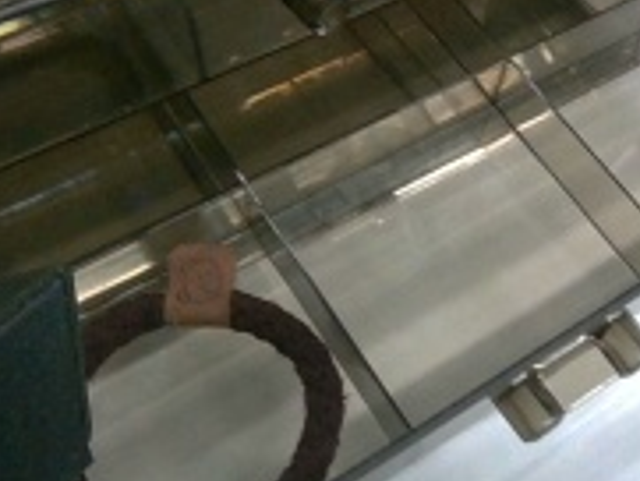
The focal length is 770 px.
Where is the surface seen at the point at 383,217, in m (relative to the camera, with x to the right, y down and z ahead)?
(0.019, -0.007, 0.226)

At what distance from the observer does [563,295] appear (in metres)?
0.21

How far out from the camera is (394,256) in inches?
8.61

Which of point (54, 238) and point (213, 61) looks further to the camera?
point (54, 238)

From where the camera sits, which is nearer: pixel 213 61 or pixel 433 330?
pixel 213 61

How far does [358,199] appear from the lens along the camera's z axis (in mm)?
222

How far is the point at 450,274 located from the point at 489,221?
0.072 ft

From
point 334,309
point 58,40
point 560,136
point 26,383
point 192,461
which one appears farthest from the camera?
point 560,136

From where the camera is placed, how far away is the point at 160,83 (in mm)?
153

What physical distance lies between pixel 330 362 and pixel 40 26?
0.08m

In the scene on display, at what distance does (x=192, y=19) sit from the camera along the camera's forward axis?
0.478 ft

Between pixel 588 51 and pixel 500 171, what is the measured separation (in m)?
0.04

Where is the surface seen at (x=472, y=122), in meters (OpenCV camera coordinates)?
(0.046, -0.035, 0.227)

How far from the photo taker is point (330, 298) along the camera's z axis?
212 millimetres

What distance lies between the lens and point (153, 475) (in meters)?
0.19

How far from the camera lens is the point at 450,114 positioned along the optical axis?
0.723ft

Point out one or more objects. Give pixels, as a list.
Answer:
- faint dark ring (12, 111)
- brown hair tie (210, 436)

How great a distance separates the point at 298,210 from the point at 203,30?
0.07m
